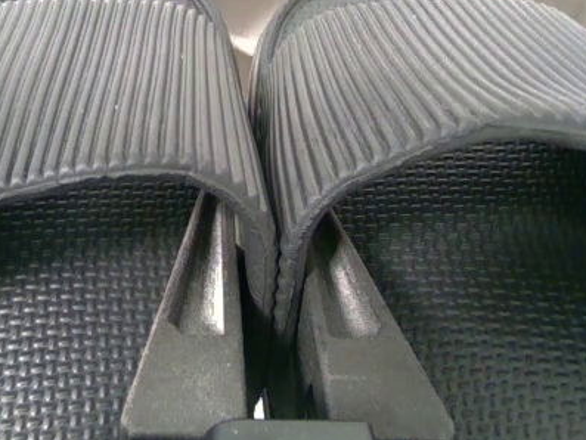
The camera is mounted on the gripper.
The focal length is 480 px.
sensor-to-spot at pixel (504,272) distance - 6in
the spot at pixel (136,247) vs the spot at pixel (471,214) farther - the spot at pixel (471,214)
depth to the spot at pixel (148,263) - 5in
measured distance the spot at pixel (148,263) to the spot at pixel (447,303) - 3in
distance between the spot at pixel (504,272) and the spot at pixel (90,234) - 5in
